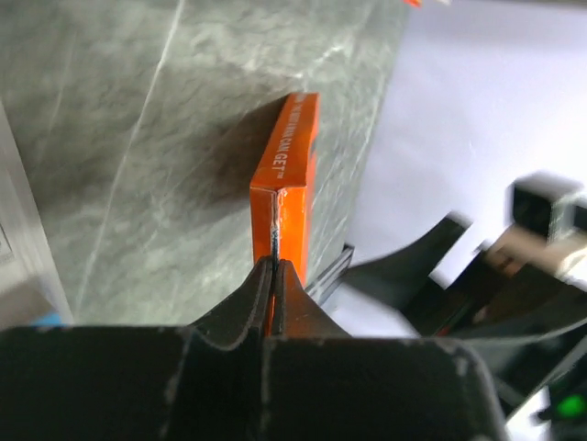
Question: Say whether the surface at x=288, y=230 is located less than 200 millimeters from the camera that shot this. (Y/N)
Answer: Y

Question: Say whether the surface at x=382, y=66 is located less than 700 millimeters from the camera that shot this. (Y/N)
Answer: Y

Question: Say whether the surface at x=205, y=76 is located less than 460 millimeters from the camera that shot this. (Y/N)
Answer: Y

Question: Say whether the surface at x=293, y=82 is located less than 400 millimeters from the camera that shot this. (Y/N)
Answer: Y

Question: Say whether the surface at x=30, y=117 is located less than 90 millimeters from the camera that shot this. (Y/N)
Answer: N

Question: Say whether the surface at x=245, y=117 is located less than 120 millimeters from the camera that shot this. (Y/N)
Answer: N

